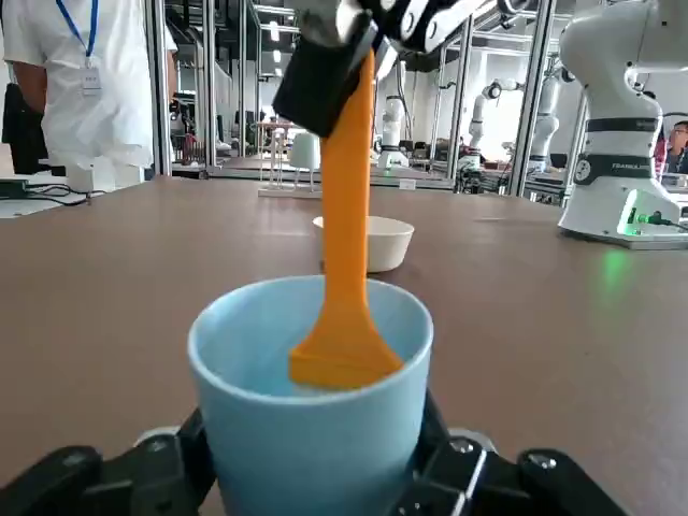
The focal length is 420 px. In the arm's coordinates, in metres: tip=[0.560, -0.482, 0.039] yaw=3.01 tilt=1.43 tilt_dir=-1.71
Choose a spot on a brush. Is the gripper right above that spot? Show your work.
Brush: pixel (344, 253)
Spot straight below the gripper: (320, 493)
Error right in the picture ≈ 0.004 m
Error up in the picture ≈ -0.010 m (as if seen from straight overhead; perspective puts the point's pixel above the landing spot)
Picture right, in the arm's axes = (cos(yaw), sin(yaw)) = (cos(3.01), sin(3.01)) = (-0.991, 0.131)
Picture up, in the arm's axes = (-sin(yaw), cos(yaw)) = (-0.131, -0.991)
Move = error right × picture right + error up × picture up = 0.004 × (-0.991, 0.131) + (-0.010) × (-0.131, -0.991) = (-0.003, 0.010) m
Target = tip + move = (0.560, -0.482) + (-0.003, 0.010) = (0.557, -0.472) m
Distance to move = √((-0.003)² + 0.010²) = 0.010 m
Lined up (within 0.02 m)? 0.010 < 0.02, so yes
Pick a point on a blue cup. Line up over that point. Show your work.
Blue cup: pixel (312, 403)
Spot straight below the gripper: (320, 493)
Error right in the picture ≈ 0.000 m
Error up in the picture ≈ -0.059 m (as if seen from straight overhead; perspective puts the point's pixel above the landing spot)
Picture right, in the arm's axes = (cos(yaw), sin(yaw)) = (cos(3.01), sin(3.01)) = (-0.991, 0.131)
Picture up, in the arm's axes = (-sin(yaw), cos(yaw)) = (-0.131, -0.991)
Move = error right × picture right + error up × picture up = 0.000 × (-0.991, 0.131) + (-0.059) × (-0.131, -0.991) = (0.008, 0.058) m
Target = tip + move = (0.560, -0.482) + (0.008, 0.058) = (0.568, -0.424) m
Distance to move = √(0.008² + 0.058²) = 0.059 m
Lined up to begin with (within 0.02 m)? 0.059 ≥ 0.02, so no
